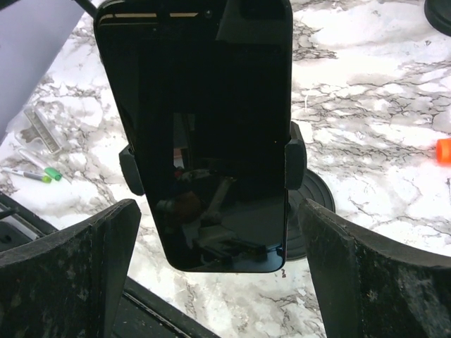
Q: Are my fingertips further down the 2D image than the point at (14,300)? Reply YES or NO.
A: NO
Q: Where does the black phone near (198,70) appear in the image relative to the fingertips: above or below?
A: above
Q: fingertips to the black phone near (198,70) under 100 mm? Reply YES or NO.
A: YES
